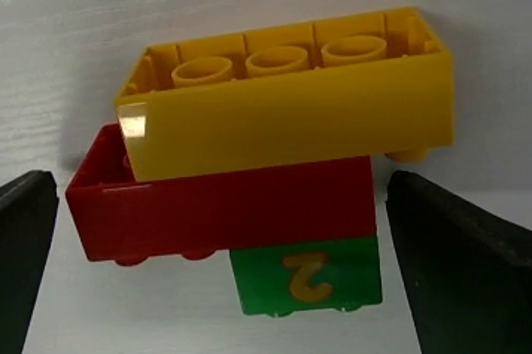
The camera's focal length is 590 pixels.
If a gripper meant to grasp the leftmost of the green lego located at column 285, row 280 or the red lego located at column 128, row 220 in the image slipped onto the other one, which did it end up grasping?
The green lego.

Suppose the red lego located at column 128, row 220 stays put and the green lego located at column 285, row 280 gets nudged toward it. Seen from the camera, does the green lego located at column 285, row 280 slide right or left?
Left.

